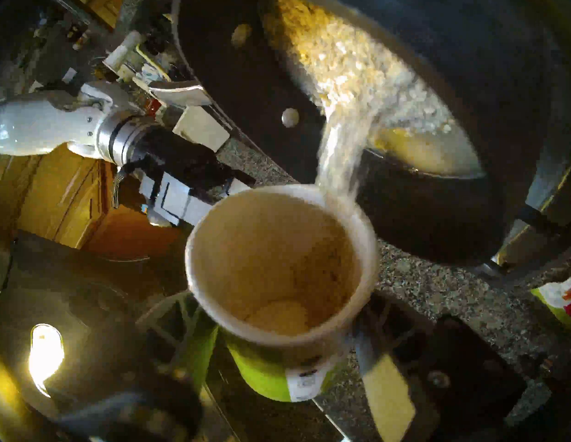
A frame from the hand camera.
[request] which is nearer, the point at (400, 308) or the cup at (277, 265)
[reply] the point at (400, 308)
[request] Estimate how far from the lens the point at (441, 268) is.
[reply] 16 inches
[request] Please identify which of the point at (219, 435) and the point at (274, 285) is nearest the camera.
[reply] the point at (274, 285)
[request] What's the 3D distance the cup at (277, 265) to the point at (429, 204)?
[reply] 4 inches
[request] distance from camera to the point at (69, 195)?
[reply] 44 inches
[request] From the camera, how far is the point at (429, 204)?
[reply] 5 inches
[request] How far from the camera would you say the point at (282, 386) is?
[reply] 4 inches
